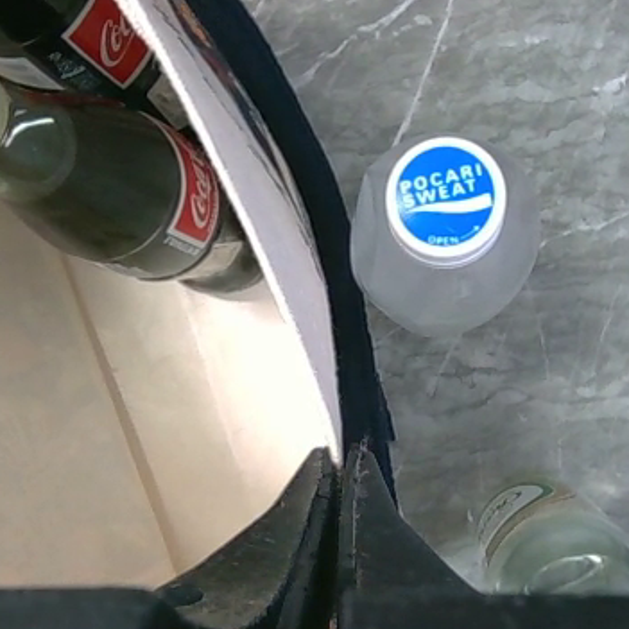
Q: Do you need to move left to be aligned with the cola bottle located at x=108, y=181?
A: Yes
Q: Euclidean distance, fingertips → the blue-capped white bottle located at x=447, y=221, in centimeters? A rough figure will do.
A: 7
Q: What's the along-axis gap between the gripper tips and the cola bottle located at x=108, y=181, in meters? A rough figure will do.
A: 0.10
